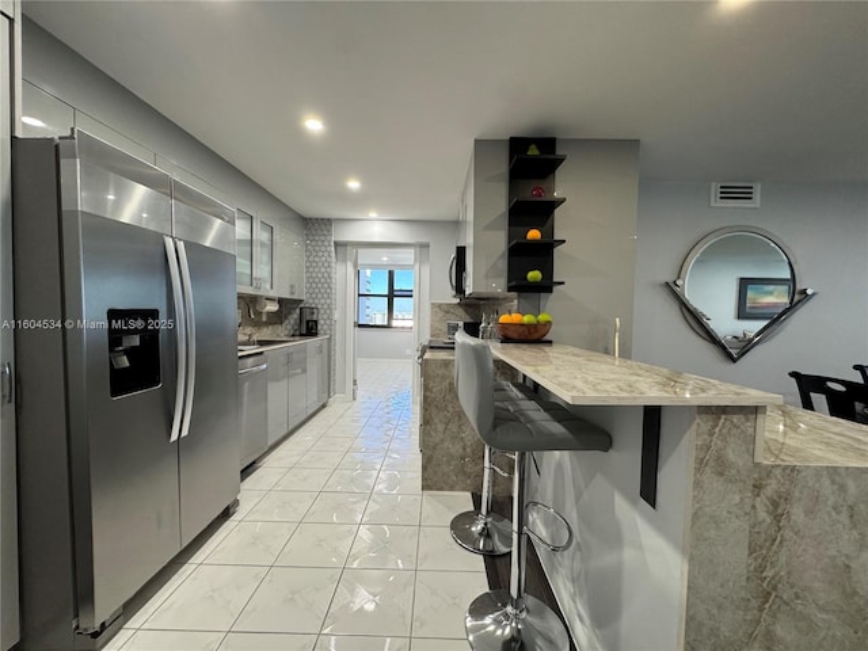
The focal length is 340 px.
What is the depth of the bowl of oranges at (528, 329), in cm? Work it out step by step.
Edges: (497, 326), (551, 326)
Actual span: about 34.1 cm
Span in the image = 551 - 497 = 54 px
Distance = focal length * actual span / span in the image = 340 * 34.1 / 54 = 214.7 cm
